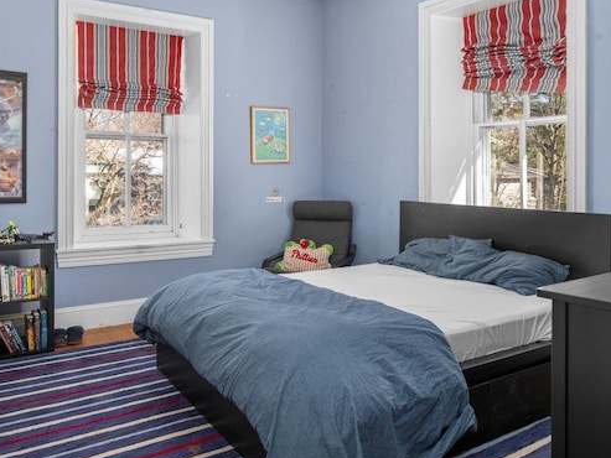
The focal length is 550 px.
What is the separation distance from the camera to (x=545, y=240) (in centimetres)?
333

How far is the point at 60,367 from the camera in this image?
3.26m

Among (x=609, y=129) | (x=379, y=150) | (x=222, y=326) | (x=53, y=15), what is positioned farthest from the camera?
(x=379, y=150)

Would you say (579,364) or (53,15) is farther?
(53,15)

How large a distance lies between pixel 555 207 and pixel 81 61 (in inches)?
141

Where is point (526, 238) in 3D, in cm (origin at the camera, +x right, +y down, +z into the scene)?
(136, 6, 346)

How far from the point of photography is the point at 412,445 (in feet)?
6.17

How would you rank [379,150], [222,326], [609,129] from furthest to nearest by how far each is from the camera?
[379,150] > [609,129] > [222,326]

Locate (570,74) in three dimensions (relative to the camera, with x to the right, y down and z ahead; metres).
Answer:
(1.54, -0.90, 3.24)

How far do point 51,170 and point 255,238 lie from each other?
181 cm

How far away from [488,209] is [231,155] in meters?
2.17

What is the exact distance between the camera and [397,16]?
14.3ft

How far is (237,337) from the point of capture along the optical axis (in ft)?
7.13

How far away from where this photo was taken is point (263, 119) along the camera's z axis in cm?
484

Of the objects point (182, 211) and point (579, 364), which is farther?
point (182, 211)

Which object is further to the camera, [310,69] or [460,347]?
[310,69]

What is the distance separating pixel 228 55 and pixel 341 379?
3526mm

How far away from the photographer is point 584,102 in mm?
3184

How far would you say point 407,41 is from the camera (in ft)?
14.0

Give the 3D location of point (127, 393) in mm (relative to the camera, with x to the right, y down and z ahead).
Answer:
(-954, 878, 2888)

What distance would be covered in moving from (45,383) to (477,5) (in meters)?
3.69

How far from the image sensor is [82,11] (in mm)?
3864

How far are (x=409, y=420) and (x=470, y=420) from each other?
330mm
